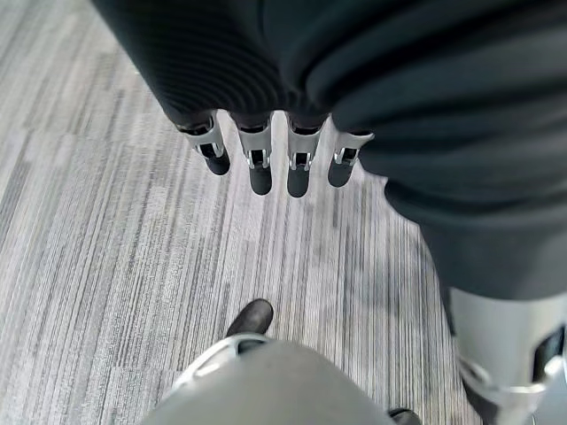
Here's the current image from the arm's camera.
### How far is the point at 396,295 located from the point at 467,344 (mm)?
507 millimetres

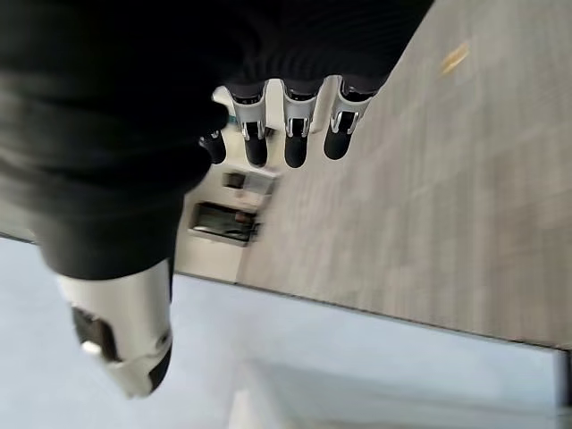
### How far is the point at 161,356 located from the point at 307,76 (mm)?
102 millimetres

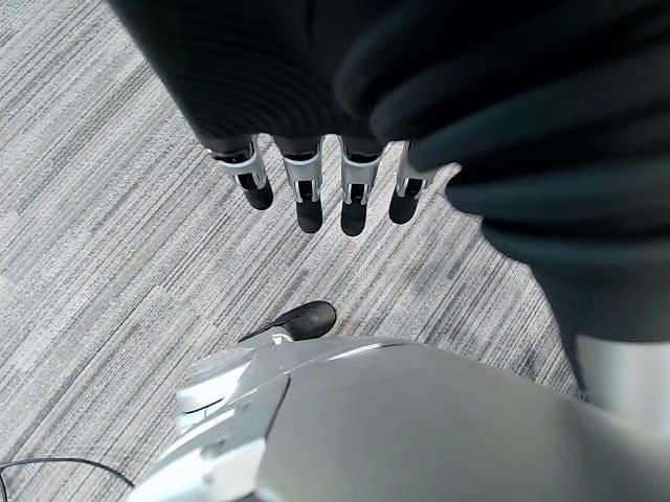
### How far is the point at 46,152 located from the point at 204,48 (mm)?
706 millimetres

